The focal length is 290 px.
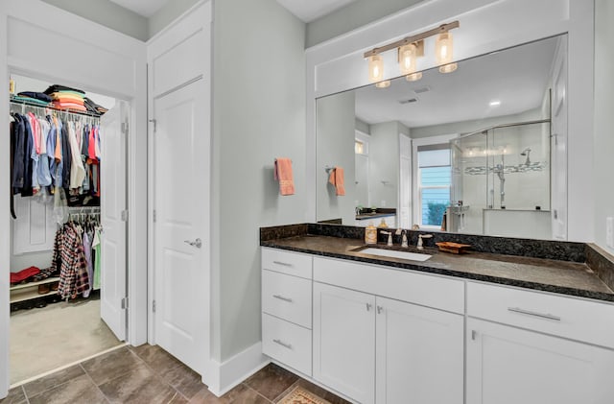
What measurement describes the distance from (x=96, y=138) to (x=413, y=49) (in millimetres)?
3475

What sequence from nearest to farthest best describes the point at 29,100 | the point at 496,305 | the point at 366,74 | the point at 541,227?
the point at 496,305 → the point at 541,227 → the point at 366,74 → the point at 29,100

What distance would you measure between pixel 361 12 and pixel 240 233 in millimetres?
1875

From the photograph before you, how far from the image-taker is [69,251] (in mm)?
3195

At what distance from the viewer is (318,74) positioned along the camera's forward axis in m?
2.46

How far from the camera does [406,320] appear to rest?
1.43m

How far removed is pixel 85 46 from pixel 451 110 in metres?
2.58

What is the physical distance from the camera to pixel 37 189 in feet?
9.73

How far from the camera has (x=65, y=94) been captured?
3.23 meters

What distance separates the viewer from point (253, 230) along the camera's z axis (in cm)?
206

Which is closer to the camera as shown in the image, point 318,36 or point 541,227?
point 541,227

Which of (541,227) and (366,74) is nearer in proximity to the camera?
(541,227)

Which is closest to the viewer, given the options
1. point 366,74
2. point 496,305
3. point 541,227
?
point 496,305

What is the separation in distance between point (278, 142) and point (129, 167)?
128 centimetres

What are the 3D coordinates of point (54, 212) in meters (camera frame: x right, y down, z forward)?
(-2.94, 0.12, 3.34)

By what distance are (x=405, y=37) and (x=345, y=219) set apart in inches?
54.5

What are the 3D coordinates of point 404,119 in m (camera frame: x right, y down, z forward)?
(0.72, -0.61, 2.11)

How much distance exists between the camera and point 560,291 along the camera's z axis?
3.52ft

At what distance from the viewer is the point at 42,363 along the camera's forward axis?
210cm

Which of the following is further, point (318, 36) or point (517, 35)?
point (318, 36)

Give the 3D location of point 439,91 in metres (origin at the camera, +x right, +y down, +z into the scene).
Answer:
(0.89, -0.74, 1.93)

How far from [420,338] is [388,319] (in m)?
0.17

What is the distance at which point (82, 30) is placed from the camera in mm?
2012
